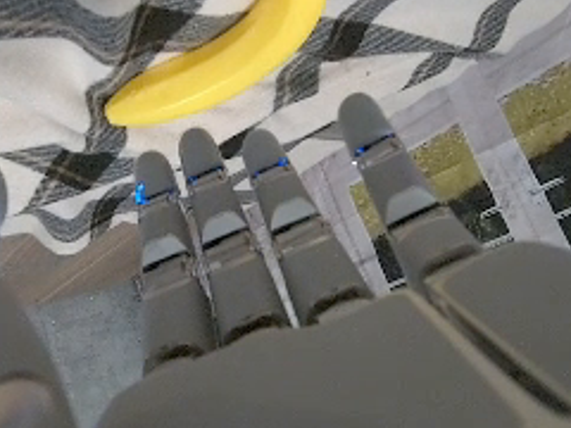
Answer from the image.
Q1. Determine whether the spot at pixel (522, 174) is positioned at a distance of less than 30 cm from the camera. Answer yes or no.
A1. no

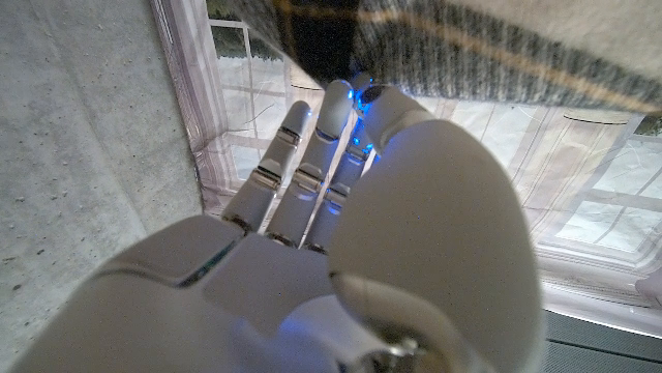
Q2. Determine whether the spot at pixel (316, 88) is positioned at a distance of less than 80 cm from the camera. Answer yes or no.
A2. yes

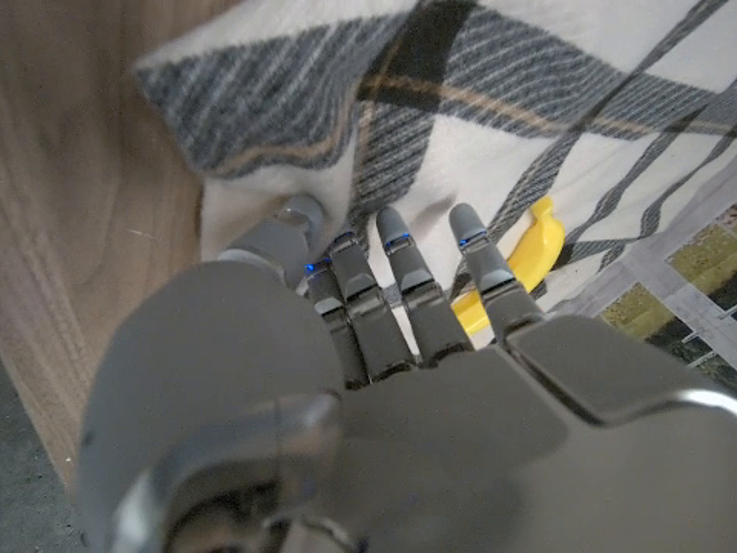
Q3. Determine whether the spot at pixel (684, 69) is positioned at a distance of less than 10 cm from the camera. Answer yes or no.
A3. no

